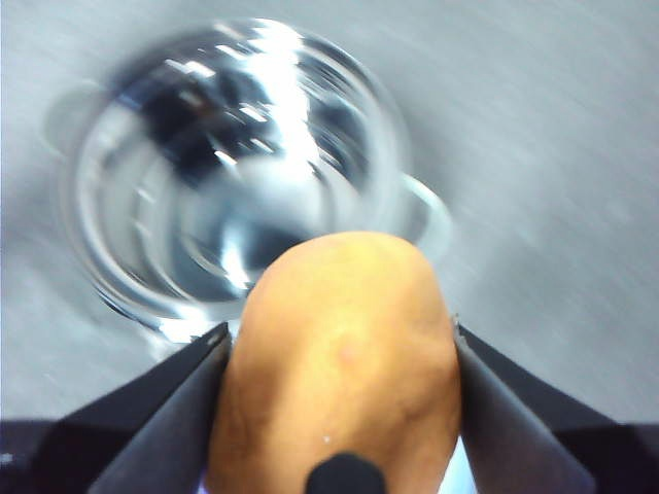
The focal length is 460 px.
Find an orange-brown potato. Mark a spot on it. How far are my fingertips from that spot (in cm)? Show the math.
Where the fingertips would meet: at (337, 335), depth ≈ 13.4 cm
Orange-brown potato: at (344, 360), depth ≈ 8.6 cm
Forward = object depth - fingertip depth = 8.6 - 13.4 = -4.8 cm
Right of the fingertips ≈ 0.1 cm
Down from the fingertips ≈ -0.4 cm
Straight-line distance = √(forward² + right² + down²) = √((-4.8)² + 0.1² + (-0.4)²) = 4.8 cm
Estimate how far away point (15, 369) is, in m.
0.41
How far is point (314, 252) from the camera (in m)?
0.11
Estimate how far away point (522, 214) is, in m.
0.44
